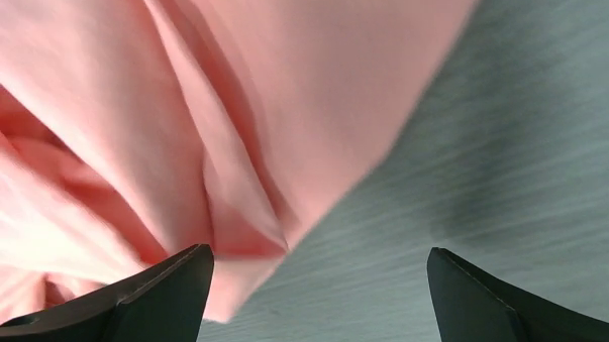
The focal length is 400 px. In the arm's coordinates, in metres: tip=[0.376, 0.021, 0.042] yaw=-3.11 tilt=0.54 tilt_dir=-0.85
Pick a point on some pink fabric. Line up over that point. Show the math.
Pink fabric: at (202, 116)
Going straight down, the gripper lands at: (341, 220)
Error right in the image: about -0.052 m
Error up in the image: about 0.046 m
Image right, in the arm's axes = (cos(yaw), sin(yaw)) = (cos(-3.11), sin(-3.11)) = (-1.000, -0.032)
Image up, in the arm's axes = (-sin(yaw), cos(yaw)) = (0.032, -1.000)
Move = error right * image right + error up * image up = -0.052 * (-1.000, -0.032) + 0.046 * (0.032, -1.000) = (0.053, -0.044) m
Target = tip + move = (0.376, 0.021) + (0.053, -0.044) = (0.429, -0.023) m
Distance to move = sqrt(0.053^2 + (-0.044)^2) = 0.069 m
Lined up before moving (within 0.02 m)? 0.069 >= 0.02, so no
